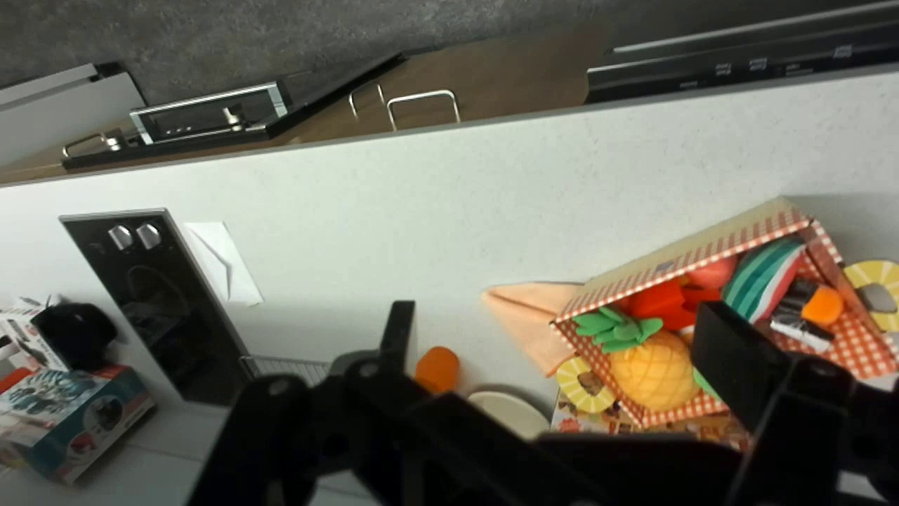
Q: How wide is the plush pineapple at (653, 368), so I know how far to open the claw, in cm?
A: about 7.7 centimetres
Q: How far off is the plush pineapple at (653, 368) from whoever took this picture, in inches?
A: about 21.7 inches
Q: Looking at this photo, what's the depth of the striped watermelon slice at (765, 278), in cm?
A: about 49.0 centimetres
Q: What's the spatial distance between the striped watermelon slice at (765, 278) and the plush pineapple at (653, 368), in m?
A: about 0.143 metres
